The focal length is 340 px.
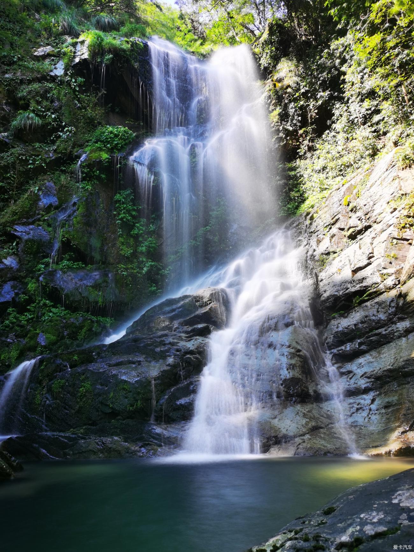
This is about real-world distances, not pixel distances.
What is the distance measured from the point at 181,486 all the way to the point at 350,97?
14606mm

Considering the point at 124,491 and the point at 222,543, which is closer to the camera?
the point at 222,543

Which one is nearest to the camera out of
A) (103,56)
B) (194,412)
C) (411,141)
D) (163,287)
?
(194,412)

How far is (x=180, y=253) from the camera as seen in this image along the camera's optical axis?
15.9 m

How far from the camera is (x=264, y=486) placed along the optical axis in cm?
434

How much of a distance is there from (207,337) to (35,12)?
76.4 feet

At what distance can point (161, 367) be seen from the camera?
8.20 m

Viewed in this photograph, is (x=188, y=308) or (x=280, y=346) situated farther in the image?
(x=188, y=308)

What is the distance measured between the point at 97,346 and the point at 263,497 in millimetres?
6708

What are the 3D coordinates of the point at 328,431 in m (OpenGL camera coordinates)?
(2.35, -3.02, -6.57)

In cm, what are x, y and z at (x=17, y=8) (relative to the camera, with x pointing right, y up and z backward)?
(-1107, 1566, -1983)

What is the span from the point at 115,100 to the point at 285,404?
19632 millimetres

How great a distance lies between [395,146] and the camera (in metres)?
10.1

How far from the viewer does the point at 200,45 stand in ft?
88.7

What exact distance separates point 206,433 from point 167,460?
0.99 metres

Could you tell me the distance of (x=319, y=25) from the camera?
16219 millimetres

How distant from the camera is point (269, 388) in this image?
24.5 feet

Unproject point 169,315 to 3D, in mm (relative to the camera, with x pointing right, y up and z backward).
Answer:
(-1160, -1235, -10602)

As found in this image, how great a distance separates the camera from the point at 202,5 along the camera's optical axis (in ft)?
84.3

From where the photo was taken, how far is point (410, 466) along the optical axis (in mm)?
4688

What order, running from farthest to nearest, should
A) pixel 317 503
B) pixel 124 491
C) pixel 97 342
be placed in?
pixel 97 342 → pixel 124 491 → pixel 317 503

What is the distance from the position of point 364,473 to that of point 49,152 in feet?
57.6

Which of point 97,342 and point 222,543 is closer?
point 222,543
